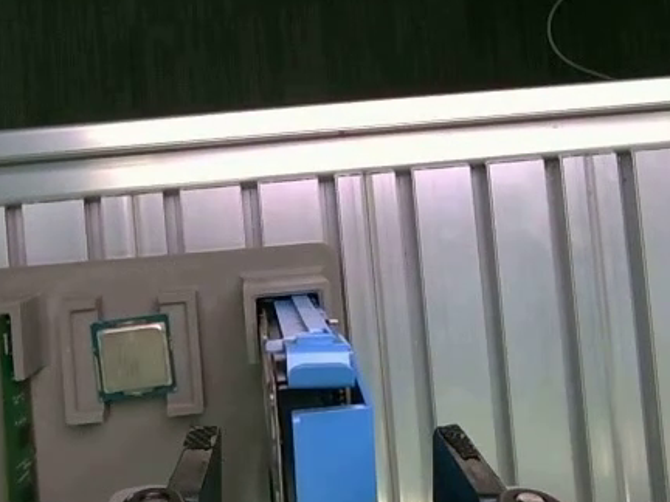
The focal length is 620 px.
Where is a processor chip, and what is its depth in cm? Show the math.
Position in the image: (131, 355)
Edges: (129, 320), (138, 395)
Size in the image = √((138 - 129)² + (395 - 320)²) = 76 px
True size ≈ 3.5 cm
Depth = focal length · true size / size in the image = 620 · 3.5 / 76 = 28.6 cm
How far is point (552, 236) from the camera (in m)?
0.318
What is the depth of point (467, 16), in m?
1.137
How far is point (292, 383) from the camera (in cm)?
15.6
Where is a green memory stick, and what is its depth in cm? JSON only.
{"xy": [19, 428], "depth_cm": 27.9}
